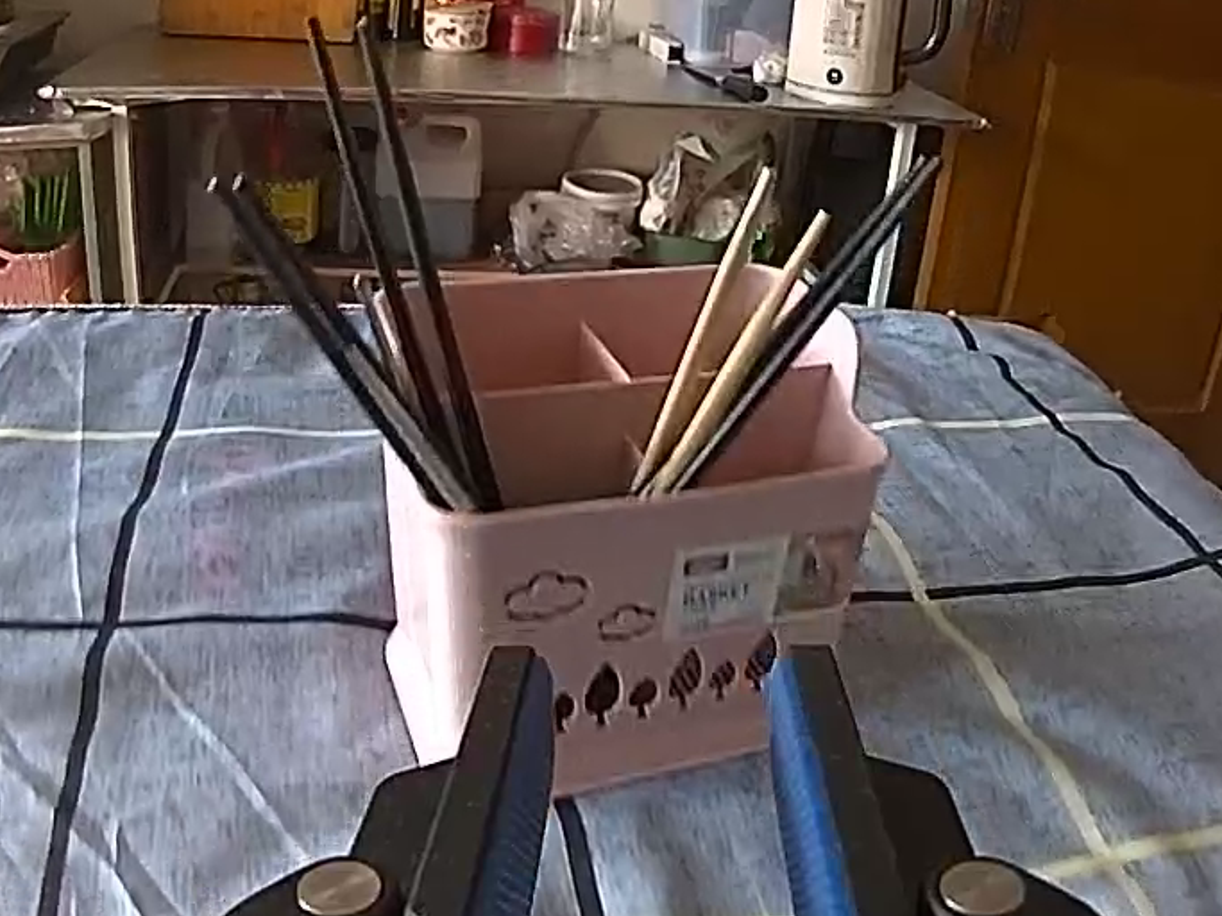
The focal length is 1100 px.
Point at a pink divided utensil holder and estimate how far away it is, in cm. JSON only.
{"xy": [659, 614], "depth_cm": 32.7}
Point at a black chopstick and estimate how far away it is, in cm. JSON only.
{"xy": [480, 478], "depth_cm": 31.2}
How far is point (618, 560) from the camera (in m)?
0.310
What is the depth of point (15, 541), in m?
0.407
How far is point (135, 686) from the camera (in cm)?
34.9
